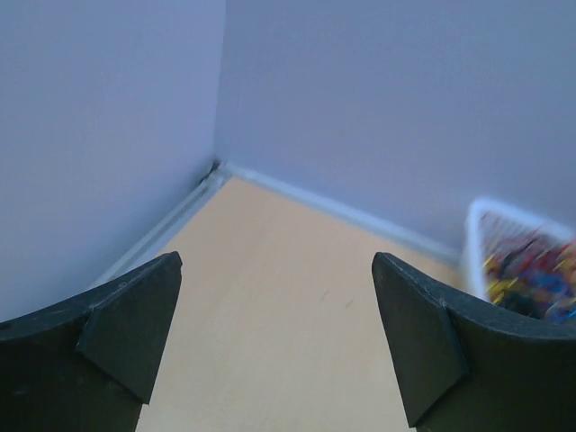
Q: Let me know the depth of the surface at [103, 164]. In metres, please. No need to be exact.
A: roughly 0.38 metres
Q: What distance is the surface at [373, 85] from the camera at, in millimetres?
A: roughly 479 millimetres
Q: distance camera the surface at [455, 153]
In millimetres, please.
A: roughly 499 millimetres
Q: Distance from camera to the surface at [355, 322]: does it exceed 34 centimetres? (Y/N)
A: Y
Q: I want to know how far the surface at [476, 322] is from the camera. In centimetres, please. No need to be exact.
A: roughly 7 centimetres
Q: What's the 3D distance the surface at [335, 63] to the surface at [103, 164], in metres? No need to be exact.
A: roughly 0.32 metres
